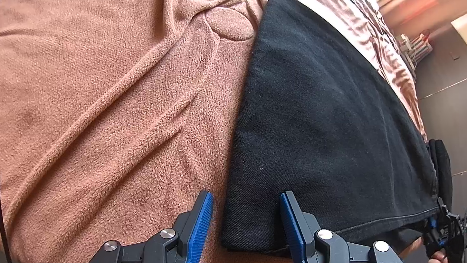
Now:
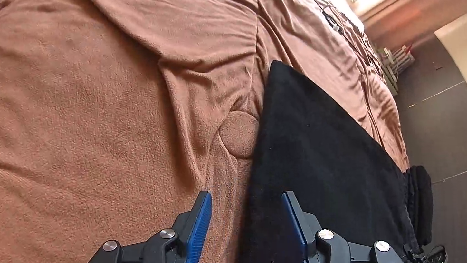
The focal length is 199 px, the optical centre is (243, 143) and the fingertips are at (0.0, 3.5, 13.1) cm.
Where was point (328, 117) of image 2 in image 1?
[333, 43]
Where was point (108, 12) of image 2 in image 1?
out of view
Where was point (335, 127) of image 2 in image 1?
[340, 53]
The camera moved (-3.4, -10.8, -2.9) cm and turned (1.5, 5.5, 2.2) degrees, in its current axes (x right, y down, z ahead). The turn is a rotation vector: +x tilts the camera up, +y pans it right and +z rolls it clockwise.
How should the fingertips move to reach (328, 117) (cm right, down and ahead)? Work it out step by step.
Same point in image 1: (333, 43)
Lens distortion: too large to triangulate
Depth ≈ 28.2 cm
Right of the camera ≈ 12.9 cm
Down from the camera ≈ -4.0 cm
From the fingertips = (right, down, depth) - fingertips = (12.9, -4.0, 28.2) - (0.0, 3.5, 13.1) = (12.9, -7.5, 15.1) cm
Would the fingertips close on that exact spot? no
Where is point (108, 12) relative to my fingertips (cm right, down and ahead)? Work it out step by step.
Same point in image 1: out of view, so can't triangulate
Depth ≈ 14.3 cm
Right of the camera ≈ -14.8 cm
Down from the camera ≈ -14.3 cm
From the fingertips = (right, down, depth) - fingertips = (-14.8, -14.3, 14.3) - (0.0, 3.5, 13.1) = (-14.8, -17.8, 1.2) cm
Would the fingertips close on that exact spot? no
